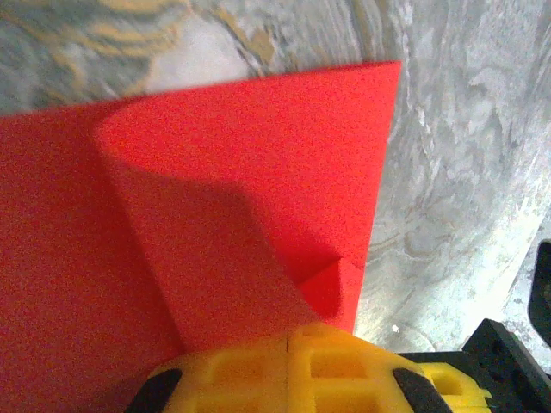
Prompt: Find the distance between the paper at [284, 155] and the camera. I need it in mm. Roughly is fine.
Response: 65 millimeters

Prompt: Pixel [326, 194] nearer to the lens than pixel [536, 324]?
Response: yes

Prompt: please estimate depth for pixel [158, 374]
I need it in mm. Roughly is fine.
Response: 62 millimeters

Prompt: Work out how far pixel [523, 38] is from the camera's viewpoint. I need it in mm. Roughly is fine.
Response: 143 millimeters

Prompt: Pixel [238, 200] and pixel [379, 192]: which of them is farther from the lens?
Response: pixel [379, 192]

